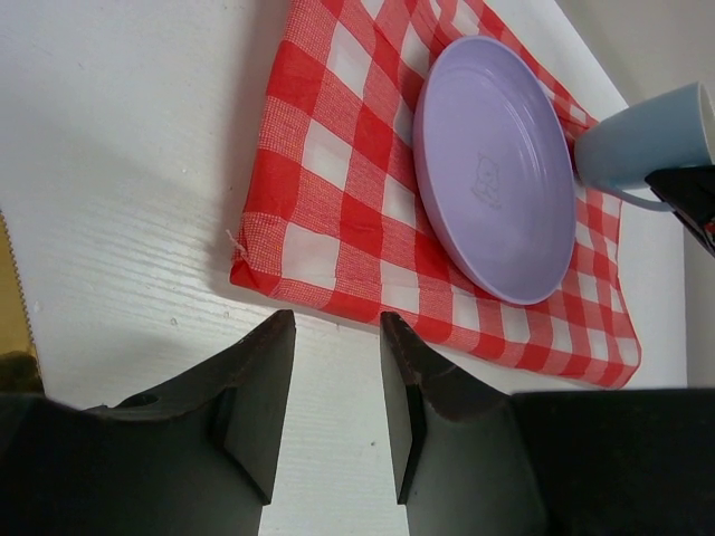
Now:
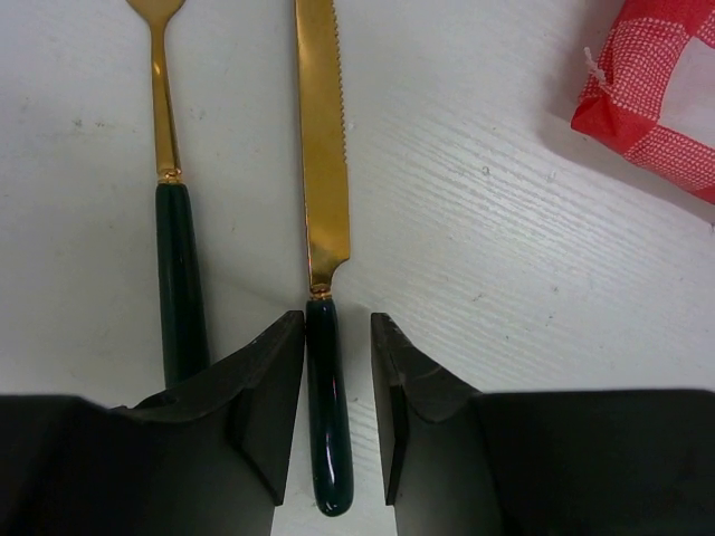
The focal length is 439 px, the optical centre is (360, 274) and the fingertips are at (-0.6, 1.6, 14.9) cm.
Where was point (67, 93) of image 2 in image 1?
out of view
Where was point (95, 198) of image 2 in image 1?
out of view
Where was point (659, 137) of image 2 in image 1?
[286, 284]
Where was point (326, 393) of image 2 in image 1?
out of view
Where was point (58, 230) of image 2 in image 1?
out of view
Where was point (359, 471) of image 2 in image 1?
out of view
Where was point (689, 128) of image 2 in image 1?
[302, 276]
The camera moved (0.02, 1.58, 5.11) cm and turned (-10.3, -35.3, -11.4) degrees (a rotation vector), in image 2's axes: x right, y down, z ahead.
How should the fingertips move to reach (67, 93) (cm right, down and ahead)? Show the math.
Same point in image 1: out of view, so can't triangulate
Depth by eye ~ 13.9 cm
Right of the camera = (x - centre x) * depth / focal length = (67 - 360) * 13.9 / 439 = -9.3 cm
Down from the camera = (y - centre y) * depth / focal length = (93 - 274) * 13.9 / 439 = -5.7 cm
From the fingertips = (right, down, depth) - fingertips = (-9.3, -5.7, 13.9) - (-0.6, 1.6, 14.9) = (-8.7, -7.3, -1.0) cm
Between the fingers? no
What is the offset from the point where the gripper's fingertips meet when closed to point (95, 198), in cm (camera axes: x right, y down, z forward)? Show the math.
Same point in image 1: out of view, so can't triangulate
Depth by eye ~ 14.4 cm
Right of the camera = (x - centre x) * depth / focal length = (95 - 360) * 14.4 / 439 = -8.7 cm
Down from the camera = (y - centre y) * depth / focal length = (198 - 274) * 14.4 / 439 = -2.5 cm
From the fingertips = (right, down, depth) - fingertips = (-8.7, -2.5, 14.4) - (-0.6, 1.6, 14.9) = (-8.1, -4.1, -0.5) cm
Between the fingers? no
